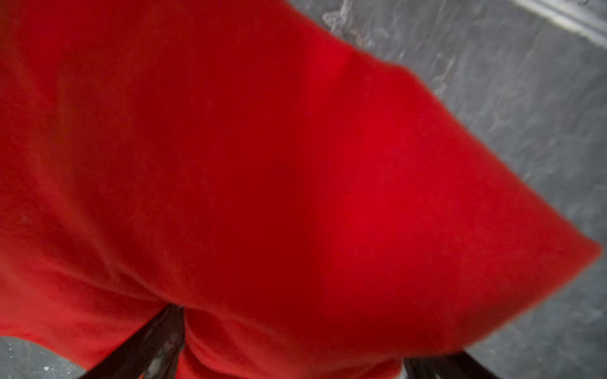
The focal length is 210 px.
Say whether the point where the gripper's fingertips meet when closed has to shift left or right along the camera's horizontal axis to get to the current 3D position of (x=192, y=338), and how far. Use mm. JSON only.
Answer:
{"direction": "left", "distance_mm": 42}

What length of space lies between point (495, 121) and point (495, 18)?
0.108ft

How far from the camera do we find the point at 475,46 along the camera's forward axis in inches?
3.04

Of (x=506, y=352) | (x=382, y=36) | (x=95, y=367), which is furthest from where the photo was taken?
(x=506, y=352)

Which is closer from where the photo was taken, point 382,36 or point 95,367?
point 95,367

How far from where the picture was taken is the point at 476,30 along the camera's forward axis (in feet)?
0.249

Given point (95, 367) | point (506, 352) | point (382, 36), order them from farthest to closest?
point (506, 352) > point (382, 36) > point (95, 367)

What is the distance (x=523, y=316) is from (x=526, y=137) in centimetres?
7.7

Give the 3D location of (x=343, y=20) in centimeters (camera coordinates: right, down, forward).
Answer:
(2.0, -6.2, 8.3)

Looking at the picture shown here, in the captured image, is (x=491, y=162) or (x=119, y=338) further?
(x=119, y=338)

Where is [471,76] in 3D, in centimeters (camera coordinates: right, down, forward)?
(6.8, -4.0, 8.0)

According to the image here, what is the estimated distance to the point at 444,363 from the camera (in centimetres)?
6.4

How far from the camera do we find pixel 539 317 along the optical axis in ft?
0.316

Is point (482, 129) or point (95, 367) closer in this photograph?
point (95, 367)

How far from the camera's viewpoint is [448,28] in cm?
7.7

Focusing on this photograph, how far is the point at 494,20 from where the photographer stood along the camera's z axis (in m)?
0.074

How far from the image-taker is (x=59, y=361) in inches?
8.32

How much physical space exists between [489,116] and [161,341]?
5.75 inches

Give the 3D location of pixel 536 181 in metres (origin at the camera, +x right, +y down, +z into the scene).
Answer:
(0.098, -0.003, 0.085)

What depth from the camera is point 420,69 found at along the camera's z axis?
0.082m

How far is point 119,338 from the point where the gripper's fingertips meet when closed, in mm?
88

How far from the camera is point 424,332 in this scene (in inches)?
2.85

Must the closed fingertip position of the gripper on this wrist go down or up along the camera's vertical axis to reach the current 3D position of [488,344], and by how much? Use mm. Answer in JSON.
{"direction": "down", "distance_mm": 22}

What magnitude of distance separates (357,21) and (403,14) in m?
0.016

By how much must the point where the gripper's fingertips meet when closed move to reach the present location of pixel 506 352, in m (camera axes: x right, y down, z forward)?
(0.108, 0.025, 0.011)
